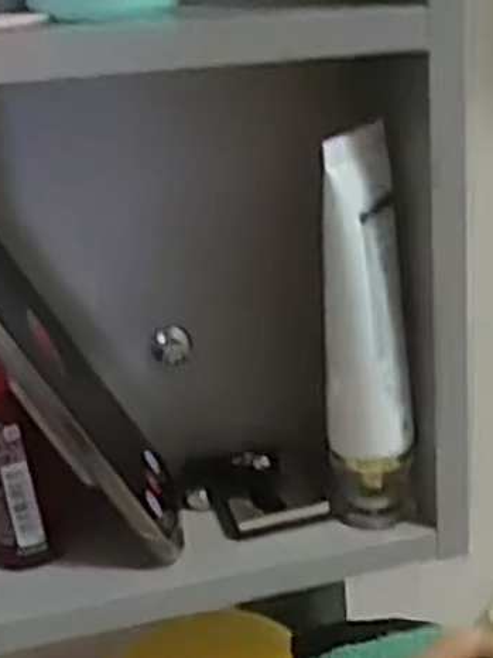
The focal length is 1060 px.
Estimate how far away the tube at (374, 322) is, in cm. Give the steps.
Edge pixels: (353, 127), (377, 528)
True span ≈ 17.6 cm
Span in pixels = √((377 − 353)² + (528 − 127)²) = 402 px
Distance from the camera = focal length × true span ÷ span in pixels = 1060 × 17.6 ÷ 402 = 46.4 cm
